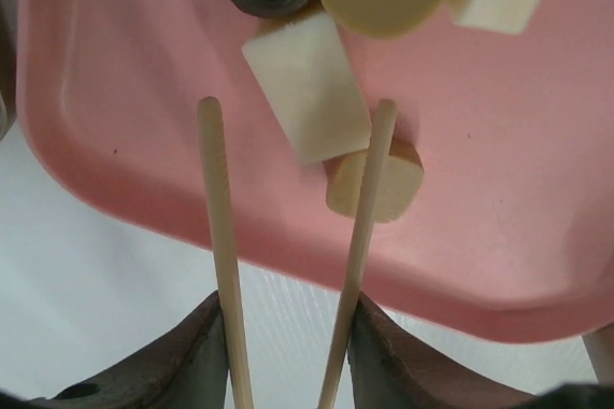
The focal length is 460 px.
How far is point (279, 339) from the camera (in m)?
0.243
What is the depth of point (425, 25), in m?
0.109
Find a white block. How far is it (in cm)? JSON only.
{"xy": [296, 57], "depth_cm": 10.2}
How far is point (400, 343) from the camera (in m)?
0.097
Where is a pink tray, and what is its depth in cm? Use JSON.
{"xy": [574, 125], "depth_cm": 12.8}
